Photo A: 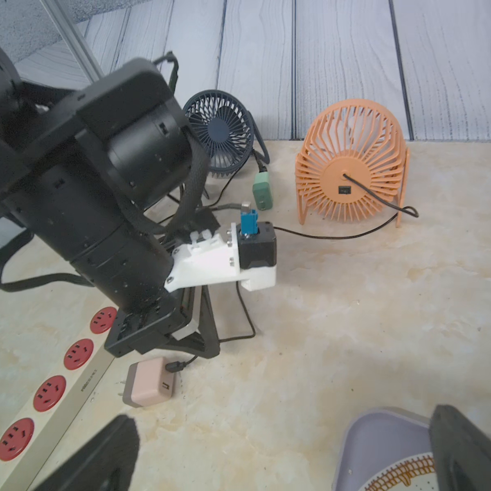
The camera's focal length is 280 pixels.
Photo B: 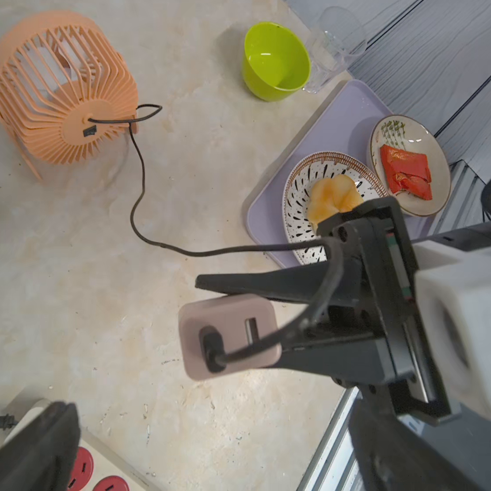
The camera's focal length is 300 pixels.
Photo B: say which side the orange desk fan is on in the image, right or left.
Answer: left
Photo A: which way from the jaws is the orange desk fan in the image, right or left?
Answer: right
